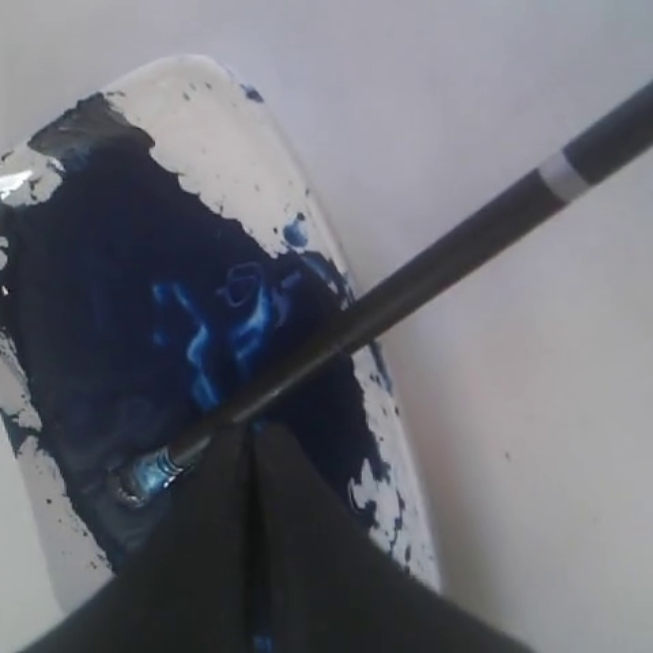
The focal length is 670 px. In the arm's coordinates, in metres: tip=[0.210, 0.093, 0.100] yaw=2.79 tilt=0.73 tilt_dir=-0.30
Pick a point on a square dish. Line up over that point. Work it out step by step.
Square dish: at (214, 123)
Spot straight below the gripper: (467, 329)
Gap right in the picture ≈ -0.086 m
Gap up in the picture ≈ 0.046 m
Picture right, in the arm's axes = (cos(yaw), sin(yaw)) = (cos(2.79), sin(2.79)) = (-0.939, 0.344)
Picture up, in the arm's axes = (-sin(yaw), cos(yaw)) = (-0.344, -0.939)
Move = gap right * picture right + gap up * picture up = -0.086 * (-0.939, 0.344) + 0.046 * (-0.344, -0.939) = (0.065, -0.073) m
New position = tip + move = (0.210, 0.093) + (0.065, -0.073) = (0.275, 0.020) m
Distance to move = sqrt(0.065^2 + (-0.073)^2) = 0.098 m
Lined up before moving (within 0.02 m)? 0.098 >= 0.02, so no
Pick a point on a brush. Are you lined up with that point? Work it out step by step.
Brush: at (418, 279)
Spot straight below the gripper: (467, 329)
Gap right in the picture ≈ -0.009 m
Gap up in the picture ≈ 0.016 m
Picture right, in the arm's axes = (cos(yaw), sin(yaw)) = (cos(2.79), sin(2.79)) = (-0.939, 0.344)
Picture up, in the arm's axes = (-sin(yaw), cos(yaw)) = (-0.344, -0.939)
Move = gap right * picture right + gap up * picture up = -0.009 * (-0.939, 0.344) + 0.016 * (-0.344, -0.939) = (0.003, -0.018) m
New position = tip + move = (0.210, 0.093) + (0.003, -0.018) = (0.213, 0.075) m
Distance to move = sqrt(0.003^2 + (-0.018)^2) = 0.018 m
Lined up (within 0.02 m)? 0.018 < 0.02, so yes
